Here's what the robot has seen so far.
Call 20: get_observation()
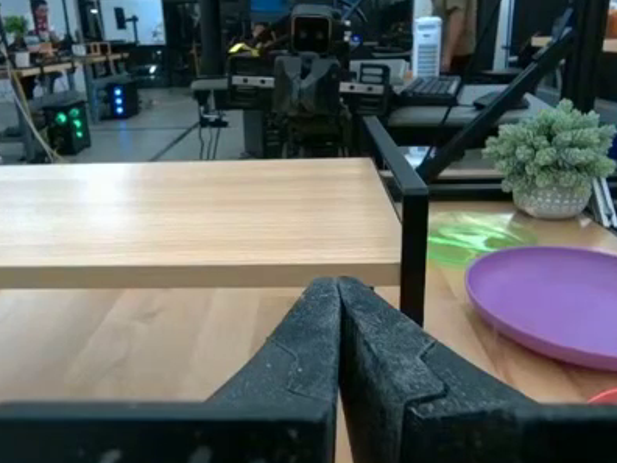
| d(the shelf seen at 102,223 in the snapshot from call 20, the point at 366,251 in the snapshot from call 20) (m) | 0.14 |
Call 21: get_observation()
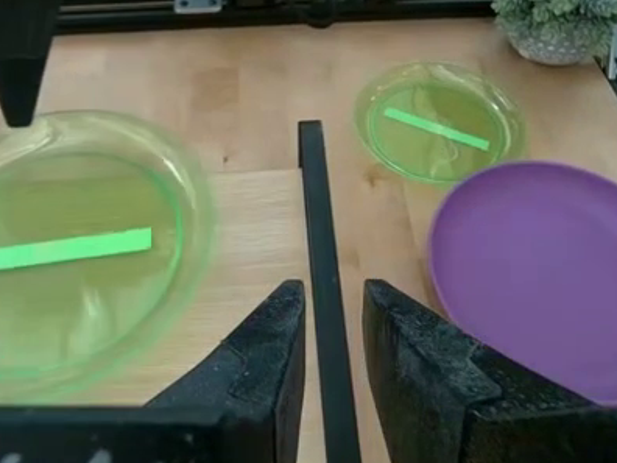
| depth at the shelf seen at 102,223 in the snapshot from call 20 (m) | 0.27 |
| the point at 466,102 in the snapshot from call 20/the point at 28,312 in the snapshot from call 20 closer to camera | point at 28,312 in the snapshot from call 20 |
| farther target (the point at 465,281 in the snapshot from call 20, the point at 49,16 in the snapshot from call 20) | point at 49,16 in the snapshot from call 20 |
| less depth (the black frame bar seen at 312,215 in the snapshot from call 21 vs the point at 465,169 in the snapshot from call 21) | black frame bar seen at 312,215 in the snapshot from call 21 |
